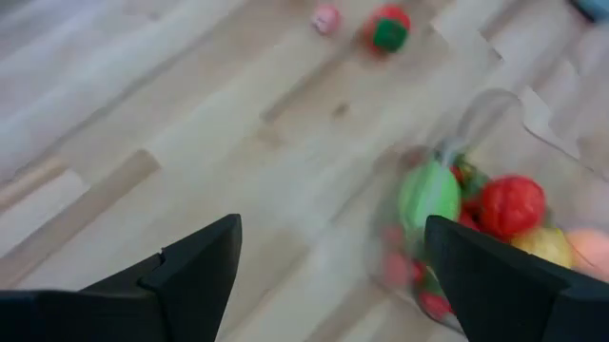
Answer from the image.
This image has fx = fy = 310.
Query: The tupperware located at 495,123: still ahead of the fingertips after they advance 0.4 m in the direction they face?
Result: no
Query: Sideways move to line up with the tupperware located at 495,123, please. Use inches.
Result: right 8 in
